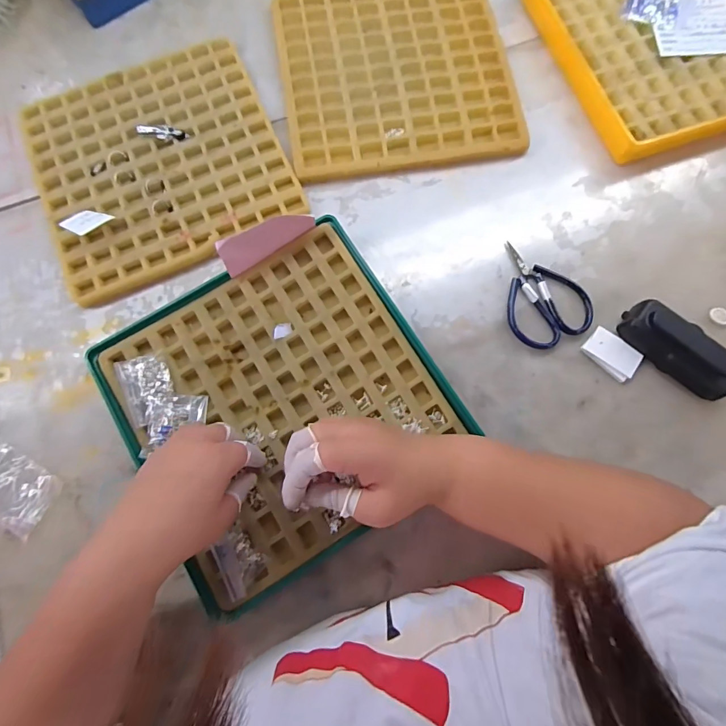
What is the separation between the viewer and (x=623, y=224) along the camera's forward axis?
44.6 centimetres

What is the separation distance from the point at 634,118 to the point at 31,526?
0.732 m

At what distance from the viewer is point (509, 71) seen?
0.479m

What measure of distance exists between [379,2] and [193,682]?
0.745 m

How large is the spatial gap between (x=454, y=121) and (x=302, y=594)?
0.509 m

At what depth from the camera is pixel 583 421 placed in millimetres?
397

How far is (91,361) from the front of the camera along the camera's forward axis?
1.264 ft

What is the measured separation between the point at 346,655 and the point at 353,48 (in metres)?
0.607

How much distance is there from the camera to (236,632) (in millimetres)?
366

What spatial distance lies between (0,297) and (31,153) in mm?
166

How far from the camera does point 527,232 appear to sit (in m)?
0.445

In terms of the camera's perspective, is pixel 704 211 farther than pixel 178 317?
Yes

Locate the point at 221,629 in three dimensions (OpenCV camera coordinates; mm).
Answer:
(-126, 237, 369)

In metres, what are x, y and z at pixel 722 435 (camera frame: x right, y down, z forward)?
(0.341, 0.069, 0.393)

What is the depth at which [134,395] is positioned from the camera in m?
0.379

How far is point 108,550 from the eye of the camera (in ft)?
0.863

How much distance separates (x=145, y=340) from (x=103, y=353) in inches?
1.45

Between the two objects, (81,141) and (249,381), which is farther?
(81,141)

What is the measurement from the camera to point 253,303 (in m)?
0.403

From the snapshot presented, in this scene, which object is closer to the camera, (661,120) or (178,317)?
(178,317)

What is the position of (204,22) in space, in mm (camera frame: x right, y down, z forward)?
(-200, -430, 525)
